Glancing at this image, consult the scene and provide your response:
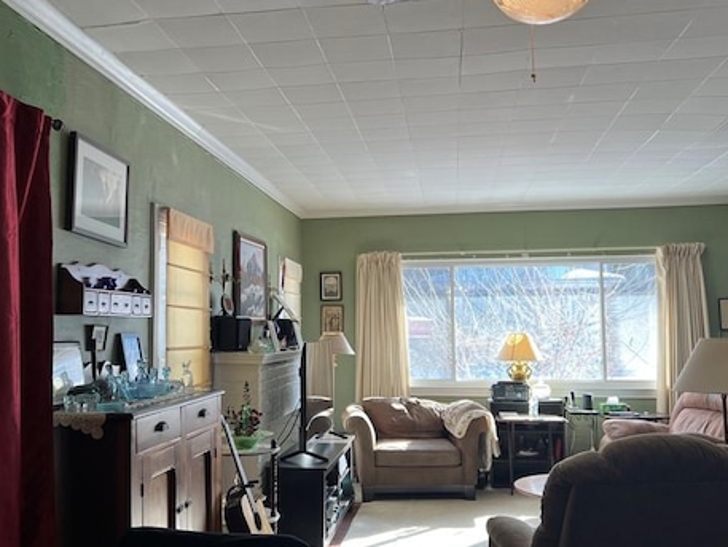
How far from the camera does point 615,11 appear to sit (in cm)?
293

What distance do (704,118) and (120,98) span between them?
346 cm

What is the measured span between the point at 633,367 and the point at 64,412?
6.18 m

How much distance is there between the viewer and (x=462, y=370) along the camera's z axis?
753 centimetres

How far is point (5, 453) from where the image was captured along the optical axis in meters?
2.21

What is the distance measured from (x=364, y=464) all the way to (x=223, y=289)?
208cm

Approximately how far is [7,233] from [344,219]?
5.62m

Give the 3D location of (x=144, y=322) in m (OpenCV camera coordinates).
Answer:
(-1.13, 0.25, 3.56)

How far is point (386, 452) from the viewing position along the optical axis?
597 centimetres

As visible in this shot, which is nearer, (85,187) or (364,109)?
(85,187)

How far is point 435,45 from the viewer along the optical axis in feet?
10.5

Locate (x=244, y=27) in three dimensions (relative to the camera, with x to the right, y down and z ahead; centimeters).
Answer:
(-50, -103, 296)

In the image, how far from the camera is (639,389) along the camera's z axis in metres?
7.27

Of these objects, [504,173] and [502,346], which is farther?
[502,346]

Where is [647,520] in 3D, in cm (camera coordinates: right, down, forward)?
(94, 82, 241)

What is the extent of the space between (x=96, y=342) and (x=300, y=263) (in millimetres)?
4754

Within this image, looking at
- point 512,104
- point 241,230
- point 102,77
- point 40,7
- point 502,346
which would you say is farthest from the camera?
point 502,346

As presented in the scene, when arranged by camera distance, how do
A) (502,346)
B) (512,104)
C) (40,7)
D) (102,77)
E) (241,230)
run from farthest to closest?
(502,346)
(241,230)
(512,104)
(102,77)
(40,7)

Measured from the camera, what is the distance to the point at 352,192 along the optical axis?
662cm

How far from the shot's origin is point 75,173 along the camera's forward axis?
2.85 m

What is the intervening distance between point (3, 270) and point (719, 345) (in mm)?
3225

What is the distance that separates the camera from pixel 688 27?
10.2ft

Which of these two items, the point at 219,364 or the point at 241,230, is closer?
the point at 219,364
